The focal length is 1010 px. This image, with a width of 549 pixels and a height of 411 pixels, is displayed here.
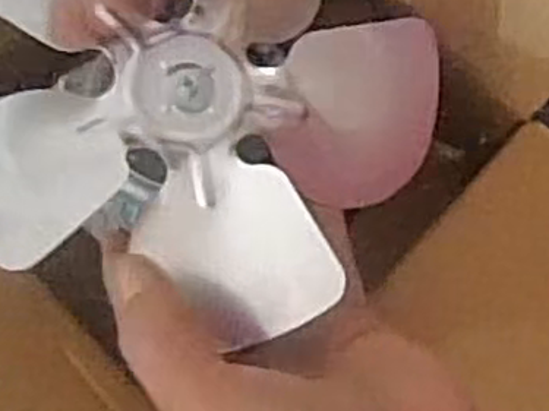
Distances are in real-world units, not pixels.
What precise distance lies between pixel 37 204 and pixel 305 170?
10.5cm

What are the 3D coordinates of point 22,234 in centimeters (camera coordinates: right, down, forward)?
(-8.5, 1.0, 33.9)

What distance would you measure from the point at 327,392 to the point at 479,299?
11.7 centimetres

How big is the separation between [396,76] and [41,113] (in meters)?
0.135

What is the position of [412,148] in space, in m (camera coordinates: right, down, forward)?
(0.054, -0.022, 0.393)

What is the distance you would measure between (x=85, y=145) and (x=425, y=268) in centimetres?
14.8

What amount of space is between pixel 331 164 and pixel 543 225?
0.098 metres

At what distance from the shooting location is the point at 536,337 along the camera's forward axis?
405 mm

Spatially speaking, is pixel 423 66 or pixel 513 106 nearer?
pixel 423 66

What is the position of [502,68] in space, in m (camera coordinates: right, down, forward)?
(0.100, -0.060, 0.440)

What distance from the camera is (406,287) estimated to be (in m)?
0.411

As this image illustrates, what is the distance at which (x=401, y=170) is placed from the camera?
0.395 metres

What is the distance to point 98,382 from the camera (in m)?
0.394

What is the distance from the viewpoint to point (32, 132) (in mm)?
367

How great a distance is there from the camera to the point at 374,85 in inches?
15.25

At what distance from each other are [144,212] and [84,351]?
5.9 centimetres

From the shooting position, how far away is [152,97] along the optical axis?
377 millimetres

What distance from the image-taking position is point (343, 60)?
0.384 m

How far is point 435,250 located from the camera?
418 millimetres

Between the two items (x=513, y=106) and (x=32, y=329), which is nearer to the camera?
(x=32, y=329)
